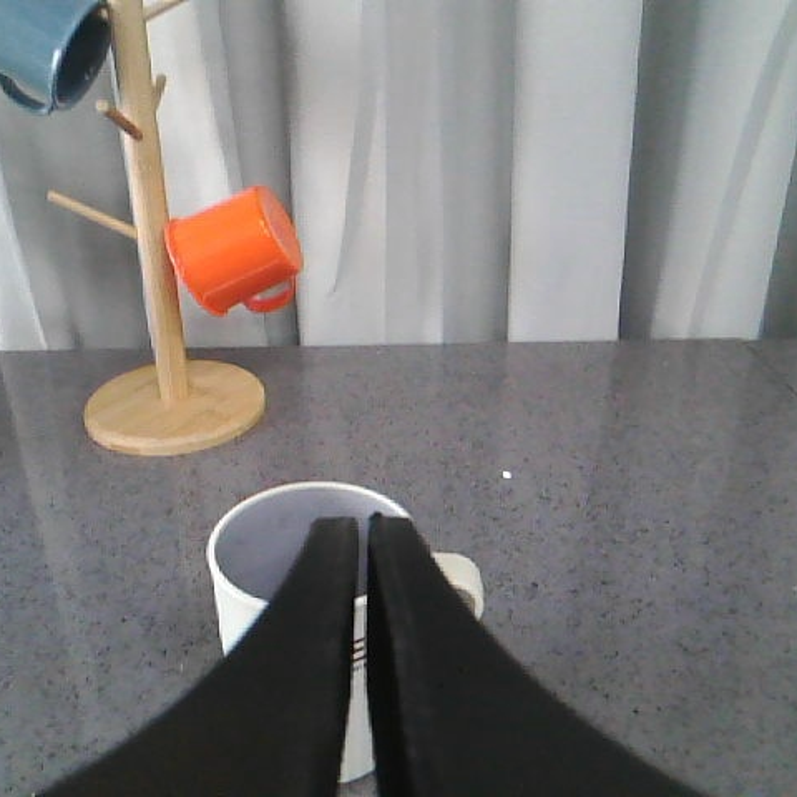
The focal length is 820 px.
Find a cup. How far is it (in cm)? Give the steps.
Pixel: (236, 249)
Edges: (182, 282), (294, 235)
Size in pixels = √((294 − 182)² + (282 − 235)²) = 121 px
Real size ≈ 8.2 cm
Distance = focal length × real size ÷ size in pixels = 820 × 8.2 ÷ 121 = 55.6 cm
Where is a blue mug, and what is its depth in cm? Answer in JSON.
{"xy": [44, 48], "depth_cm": 47.8}
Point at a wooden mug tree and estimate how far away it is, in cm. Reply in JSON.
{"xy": [181, 405], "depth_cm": 59.8}
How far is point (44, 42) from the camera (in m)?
0.48
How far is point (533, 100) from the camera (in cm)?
62.2
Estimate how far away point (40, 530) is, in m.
0.49
